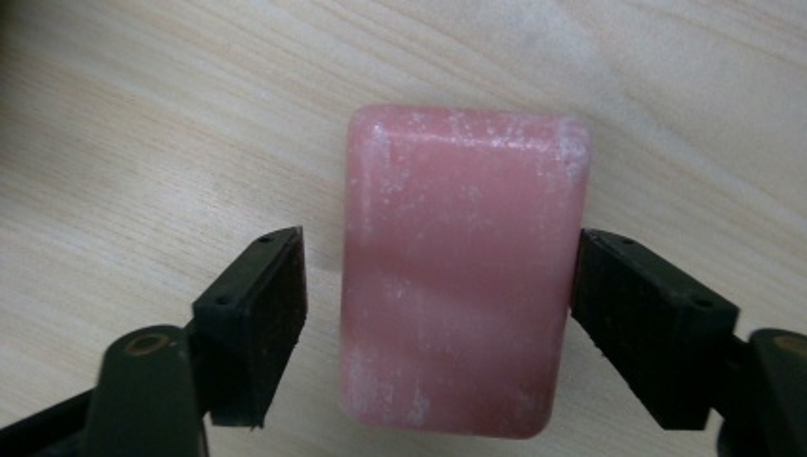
How wide do my fingers need to spread to hold the pink soap bar? Report lengths in millimeters.
46 mm
How far does the pink soap bar extend at its longest? Report lengths in millimeters.
68 mm
